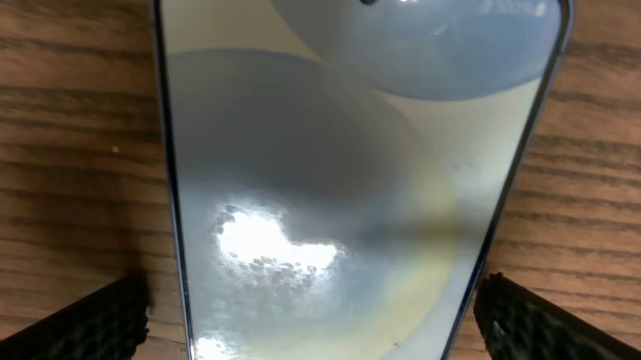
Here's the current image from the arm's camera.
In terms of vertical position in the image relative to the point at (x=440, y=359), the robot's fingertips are further up.
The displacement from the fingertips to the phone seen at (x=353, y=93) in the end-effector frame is 1.1 centimetres right, 5.6 centimetres up and 0.1 centimetres forward.
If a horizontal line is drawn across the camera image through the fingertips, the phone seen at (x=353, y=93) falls above it.
